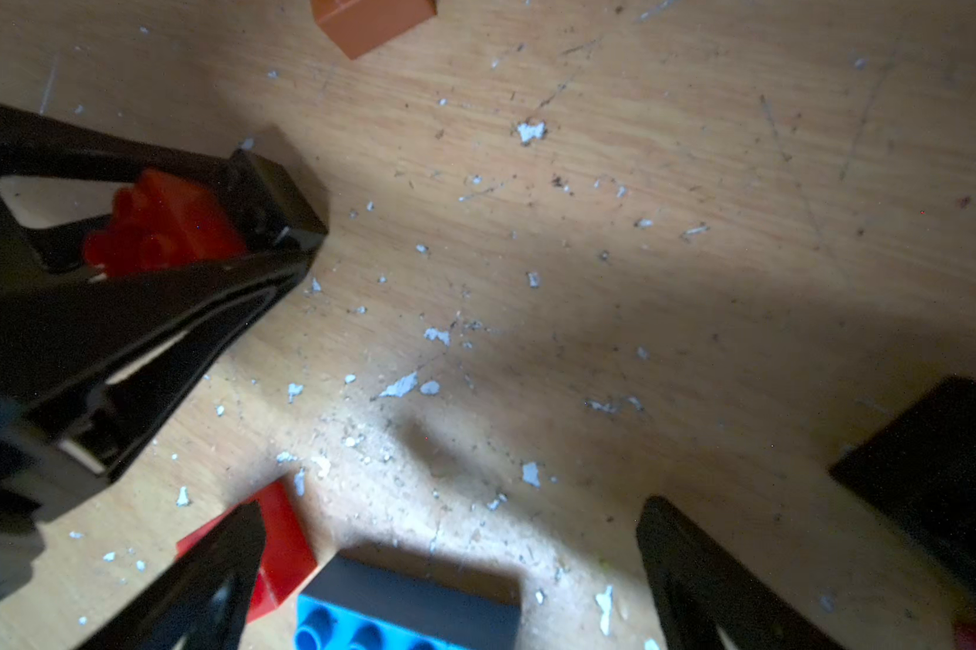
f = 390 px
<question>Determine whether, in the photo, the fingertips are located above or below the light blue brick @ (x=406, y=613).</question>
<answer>Above</answer>
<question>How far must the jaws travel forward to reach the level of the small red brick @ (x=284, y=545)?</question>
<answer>19 mm</answer>
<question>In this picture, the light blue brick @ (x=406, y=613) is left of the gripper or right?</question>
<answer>Left</answer>
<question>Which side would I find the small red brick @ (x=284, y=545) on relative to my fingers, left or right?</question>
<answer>Left</answer>
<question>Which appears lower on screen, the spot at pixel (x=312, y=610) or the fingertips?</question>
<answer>The spot at pixel (x=312, y=610)</answer>
